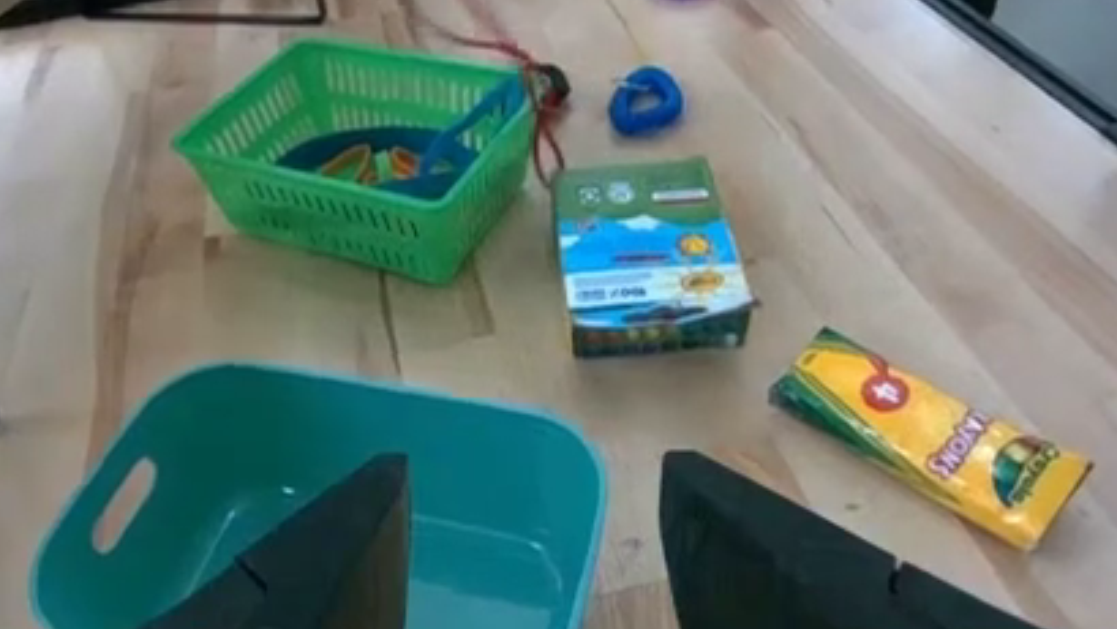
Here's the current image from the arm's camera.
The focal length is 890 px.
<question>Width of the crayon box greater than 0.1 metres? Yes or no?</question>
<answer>no</answer>
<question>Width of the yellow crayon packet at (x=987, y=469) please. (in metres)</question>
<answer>0.033 metres</answer>
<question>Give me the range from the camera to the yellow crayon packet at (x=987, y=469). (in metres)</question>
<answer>0.282 metres</answer>
